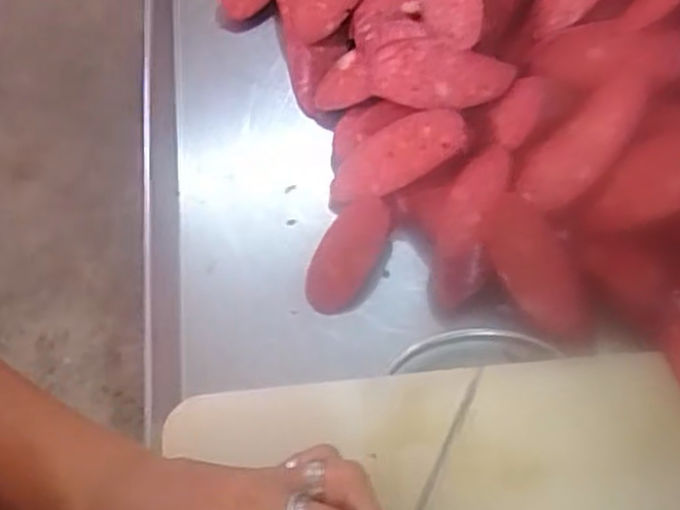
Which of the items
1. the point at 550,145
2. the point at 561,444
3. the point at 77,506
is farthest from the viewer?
the point at 550,145

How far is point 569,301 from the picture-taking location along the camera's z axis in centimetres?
40.4

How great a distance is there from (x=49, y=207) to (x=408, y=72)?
115.7 centimetres

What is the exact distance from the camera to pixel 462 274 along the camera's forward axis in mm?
418

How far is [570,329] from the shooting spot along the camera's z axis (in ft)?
1.326

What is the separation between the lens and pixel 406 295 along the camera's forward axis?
43.0 cm

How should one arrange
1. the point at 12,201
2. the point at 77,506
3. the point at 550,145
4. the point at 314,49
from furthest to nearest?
the point at 12,201, the point at 314,49, the point at 550,145, the point at 77,506

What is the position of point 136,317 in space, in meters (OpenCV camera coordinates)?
(-0.331, 0.101, 1.294)

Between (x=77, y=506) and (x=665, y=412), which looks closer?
(x=77, y=506)

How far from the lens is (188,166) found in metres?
0.484

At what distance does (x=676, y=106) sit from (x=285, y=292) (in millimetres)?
221

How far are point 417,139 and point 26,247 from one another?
114.3 cm

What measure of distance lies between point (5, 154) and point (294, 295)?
128.7 centimetres

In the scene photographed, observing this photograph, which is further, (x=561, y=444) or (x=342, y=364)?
(x=342, y=364)

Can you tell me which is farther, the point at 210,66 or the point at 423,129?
the point at 210,66

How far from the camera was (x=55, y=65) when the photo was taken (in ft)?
5.340

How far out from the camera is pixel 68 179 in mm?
1475

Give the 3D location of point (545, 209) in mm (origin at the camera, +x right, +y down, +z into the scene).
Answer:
(105, -23, 402)

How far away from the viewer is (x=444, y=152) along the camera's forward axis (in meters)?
0.434

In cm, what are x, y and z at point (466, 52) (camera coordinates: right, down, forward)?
(6.9, -11.0, 42.9)

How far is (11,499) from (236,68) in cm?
31.1

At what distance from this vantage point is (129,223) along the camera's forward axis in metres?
1.383

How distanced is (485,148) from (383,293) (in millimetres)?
96
